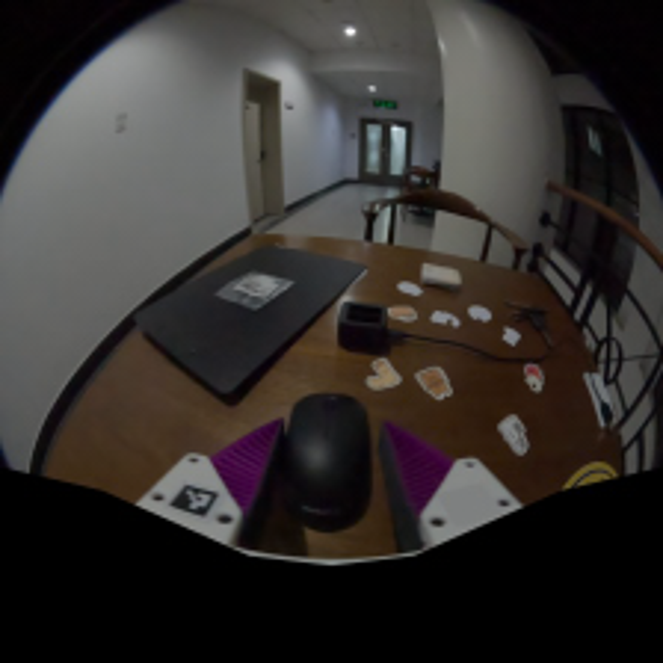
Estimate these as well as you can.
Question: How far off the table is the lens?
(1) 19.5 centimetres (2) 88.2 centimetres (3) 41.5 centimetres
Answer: (1)

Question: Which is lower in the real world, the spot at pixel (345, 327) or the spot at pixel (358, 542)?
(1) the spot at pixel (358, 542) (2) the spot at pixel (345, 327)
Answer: (1)

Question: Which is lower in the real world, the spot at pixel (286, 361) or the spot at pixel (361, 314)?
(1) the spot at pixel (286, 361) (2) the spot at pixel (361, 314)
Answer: (1)

